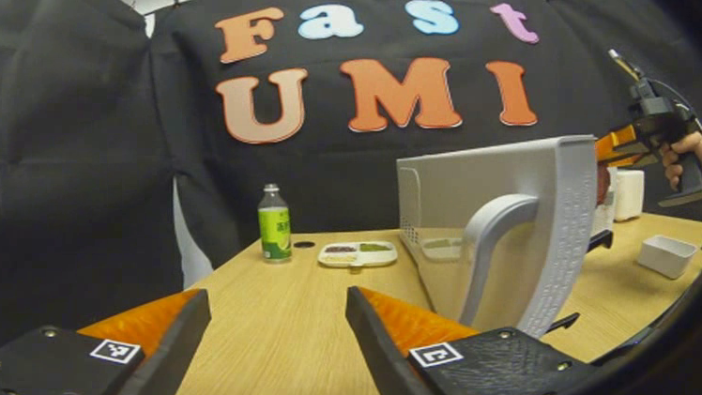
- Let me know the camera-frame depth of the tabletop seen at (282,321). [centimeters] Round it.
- 38 cm
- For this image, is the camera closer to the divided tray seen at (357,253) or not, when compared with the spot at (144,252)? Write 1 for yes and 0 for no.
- 1
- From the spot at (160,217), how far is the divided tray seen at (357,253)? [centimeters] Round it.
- 73 cm
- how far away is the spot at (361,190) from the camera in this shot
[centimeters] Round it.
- 97 cm
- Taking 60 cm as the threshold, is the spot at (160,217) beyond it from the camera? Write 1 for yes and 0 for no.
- 1
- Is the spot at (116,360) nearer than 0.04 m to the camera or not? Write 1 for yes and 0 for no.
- 0
